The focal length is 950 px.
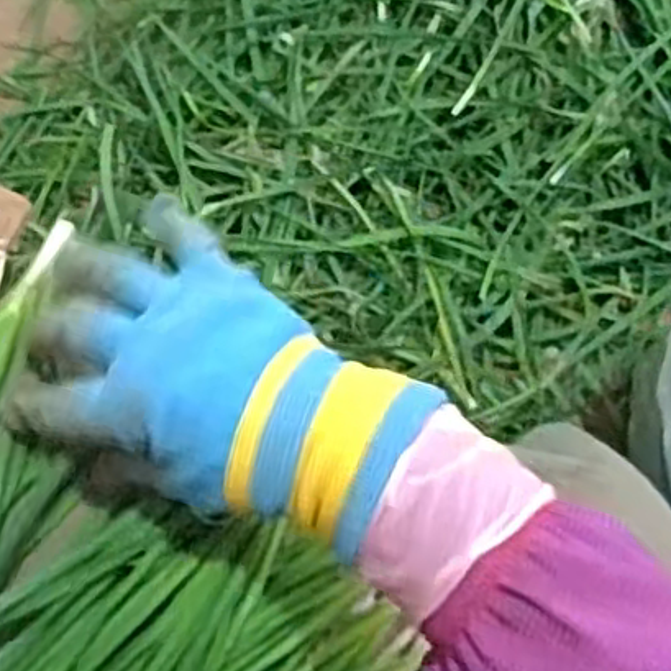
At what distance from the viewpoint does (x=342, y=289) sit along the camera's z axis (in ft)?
2.75

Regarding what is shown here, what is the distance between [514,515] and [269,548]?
12.8cm

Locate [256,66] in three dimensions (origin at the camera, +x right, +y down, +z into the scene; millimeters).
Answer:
(-78, -268, 911)

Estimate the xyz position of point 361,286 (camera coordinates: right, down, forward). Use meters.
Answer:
(0.021, -0.047, 0.850)

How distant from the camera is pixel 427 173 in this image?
0.91m

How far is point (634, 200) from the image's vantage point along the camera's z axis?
0.93m

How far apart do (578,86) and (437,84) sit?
0.13m

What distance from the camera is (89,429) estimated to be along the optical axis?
35.5 cm

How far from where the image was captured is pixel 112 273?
1.224ft

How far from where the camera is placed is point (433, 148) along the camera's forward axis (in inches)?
36.13

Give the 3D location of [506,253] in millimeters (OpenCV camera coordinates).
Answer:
(153, -80, 892)

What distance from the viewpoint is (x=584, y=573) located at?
0.31m

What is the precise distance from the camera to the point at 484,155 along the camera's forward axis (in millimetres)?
920

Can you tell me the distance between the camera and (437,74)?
936 millimetres
